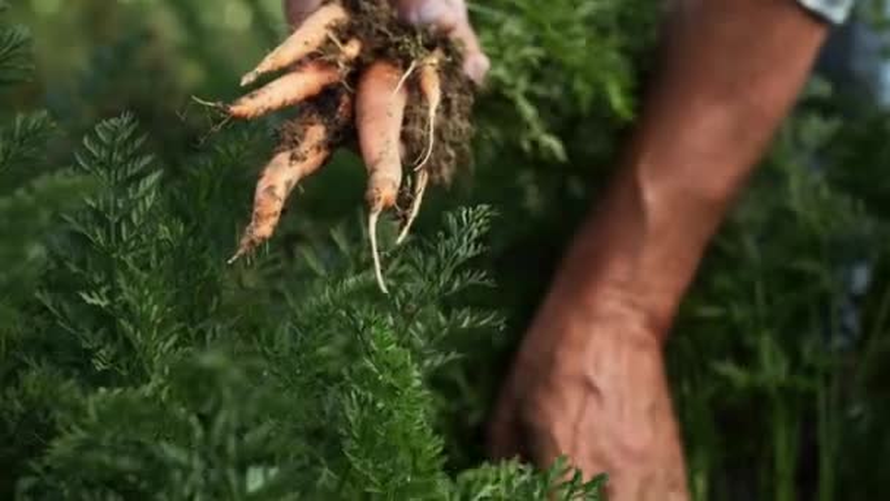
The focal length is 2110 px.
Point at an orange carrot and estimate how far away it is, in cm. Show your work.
Location: (379, 142)
Edges: (379, 60), (379, 286)
Apparent span = 286 - 60 = 226 px
Physical span ~ 12.0 cm
Distance = focal length * physical span / apparent span = 2110 * 12.0 / 226 = 112.0 cm
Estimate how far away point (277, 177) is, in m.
1.09
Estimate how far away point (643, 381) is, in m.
1.36
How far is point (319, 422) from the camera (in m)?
1.02
